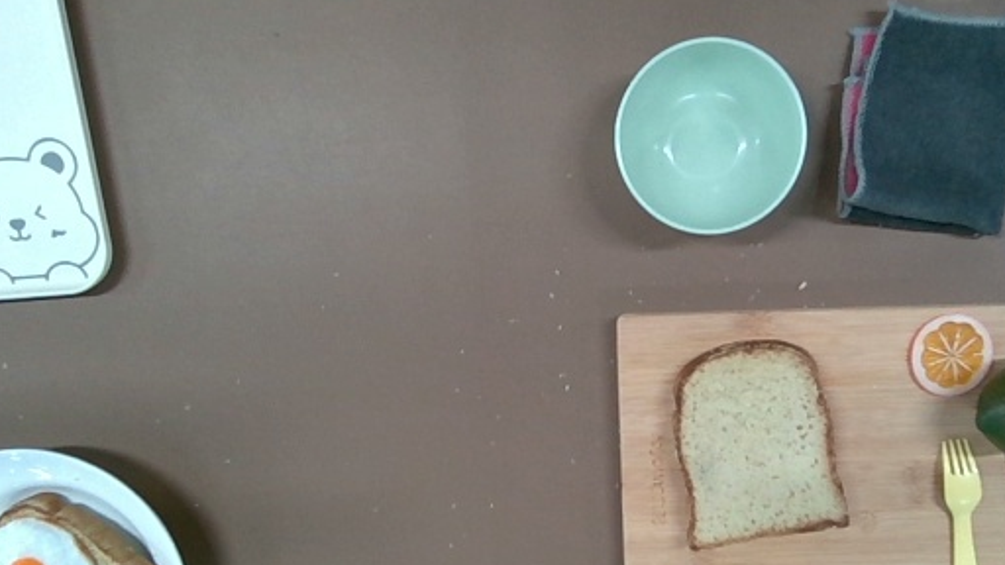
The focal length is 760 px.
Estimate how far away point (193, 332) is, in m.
0.564
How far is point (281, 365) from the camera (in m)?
0.566
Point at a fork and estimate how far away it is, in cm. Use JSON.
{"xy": [962, 483], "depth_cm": 53.6}
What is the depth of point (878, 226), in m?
0.532
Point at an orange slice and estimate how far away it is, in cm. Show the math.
Location: (952, 354)
Edges: (909, 355), (992, 355)
Span in pixels = 992 - 909 = 83 px
Actual span ~ 5.7 cm
Distance from the camera = focal length * actual span / span in pixels = 760 * 5.7 / 83 = 52.2 cm
